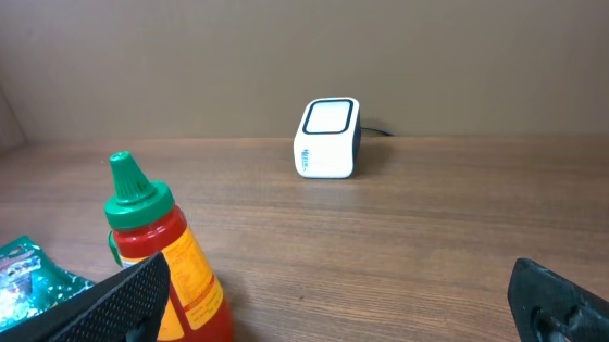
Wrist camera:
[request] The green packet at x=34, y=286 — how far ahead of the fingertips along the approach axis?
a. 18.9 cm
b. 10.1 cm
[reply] a
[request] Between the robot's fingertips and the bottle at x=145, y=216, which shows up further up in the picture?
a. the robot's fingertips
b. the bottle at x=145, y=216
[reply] b
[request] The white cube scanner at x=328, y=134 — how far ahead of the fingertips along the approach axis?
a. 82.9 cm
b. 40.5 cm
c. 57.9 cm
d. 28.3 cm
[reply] b
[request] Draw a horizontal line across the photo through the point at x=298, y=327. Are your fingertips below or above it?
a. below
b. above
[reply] b
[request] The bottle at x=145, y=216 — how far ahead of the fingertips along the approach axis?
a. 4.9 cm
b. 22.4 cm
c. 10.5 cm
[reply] c
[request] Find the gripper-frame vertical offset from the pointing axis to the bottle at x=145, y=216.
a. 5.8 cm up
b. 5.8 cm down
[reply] b
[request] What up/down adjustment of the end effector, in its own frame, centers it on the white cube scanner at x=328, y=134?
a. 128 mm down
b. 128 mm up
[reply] a
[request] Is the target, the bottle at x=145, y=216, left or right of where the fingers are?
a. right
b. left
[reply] b
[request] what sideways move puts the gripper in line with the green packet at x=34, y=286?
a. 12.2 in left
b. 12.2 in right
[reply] a
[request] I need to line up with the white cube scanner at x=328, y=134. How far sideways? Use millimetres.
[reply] 18 mm left.
